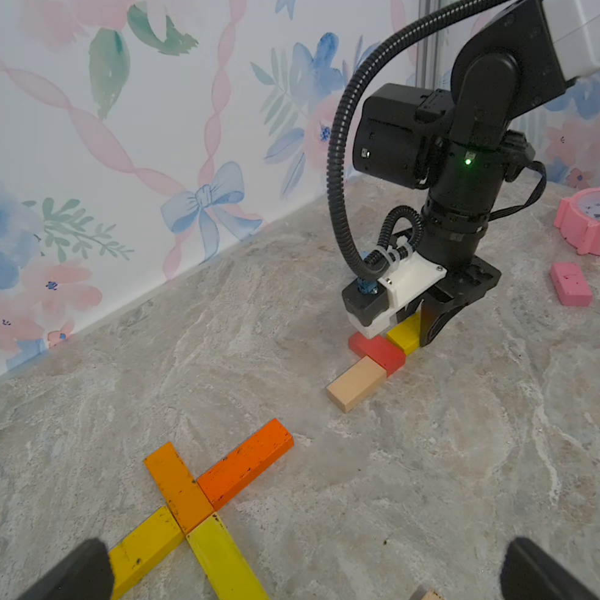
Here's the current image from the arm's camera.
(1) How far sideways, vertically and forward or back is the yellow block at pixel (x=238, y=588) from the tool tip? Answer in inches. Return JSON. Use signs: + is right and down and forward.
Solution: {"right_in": -2.0, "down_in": 8.3, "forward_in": 4.8}
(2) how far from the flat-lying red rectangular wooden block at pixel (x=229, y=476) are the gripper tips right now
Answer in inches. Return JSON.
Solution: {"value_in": 11.3}
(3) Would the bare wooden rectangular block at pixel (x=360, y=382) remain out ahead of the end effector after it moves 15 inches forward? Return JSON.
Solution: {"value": false}
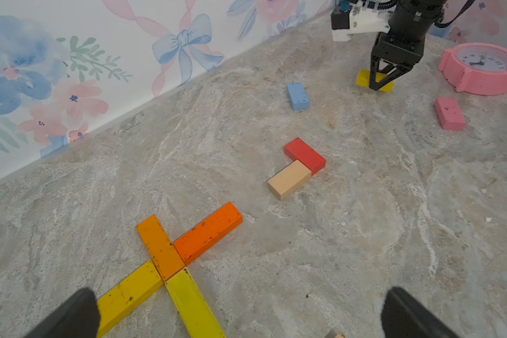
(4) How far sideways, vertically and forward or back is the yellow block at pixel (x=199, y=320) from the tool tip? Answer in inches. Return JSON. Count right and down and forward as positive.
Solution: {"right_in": -1.7, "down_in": 8.4, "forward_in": 5.0}
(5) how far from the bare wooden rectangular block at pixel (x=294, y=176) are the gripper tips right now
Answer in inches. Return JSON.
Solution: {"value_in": 13.3}
